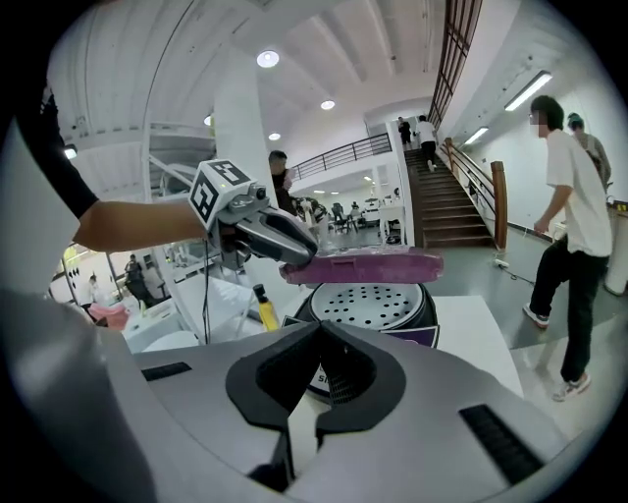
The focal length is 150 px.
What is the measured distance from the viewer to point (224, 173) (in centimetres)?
16.2

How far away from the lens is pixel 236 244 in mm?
202

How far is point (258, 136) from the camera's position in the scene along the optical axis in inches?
30.80

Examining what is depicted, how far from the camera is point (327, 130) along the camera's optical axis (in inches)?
225.07

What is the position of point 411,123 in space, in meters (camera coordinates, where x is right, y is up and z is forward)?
(3.898, 5.502, 4.621)

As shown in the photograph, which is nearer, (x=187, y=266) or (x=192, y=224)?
(x=192, y=224)

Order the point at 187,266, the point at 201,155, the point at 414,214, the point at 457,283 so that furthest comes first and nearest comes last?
the point at 414,214
the point at 457,283
the point at 201,155
the point at 187,266

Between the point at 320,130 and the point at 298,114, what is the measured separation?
139.7cm

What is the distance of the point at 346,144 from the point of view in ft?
18.42

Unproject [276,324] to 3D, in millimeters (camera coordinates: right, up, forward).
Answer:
(-144, -236, 430)

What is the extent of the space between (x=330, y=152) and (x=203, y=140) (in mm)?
6537

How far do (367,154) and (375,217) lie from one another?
9.254 ft

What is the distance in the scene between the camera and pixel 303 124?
5.84 metres

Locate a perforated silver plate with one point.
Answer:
[368,304]

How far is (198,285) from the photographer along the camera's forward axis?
152.5cm

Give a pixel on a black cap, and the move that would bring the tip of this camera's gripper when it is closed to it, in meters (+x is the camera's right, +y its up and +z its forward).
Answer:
[259,291], offset (-0.176, -0.068, 0.304)

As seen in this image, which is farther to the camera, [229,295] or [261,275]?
[229,295]

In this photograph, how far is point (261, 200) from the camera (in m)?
0.21

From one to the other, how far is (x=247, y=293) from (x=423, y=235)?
240.8 cm
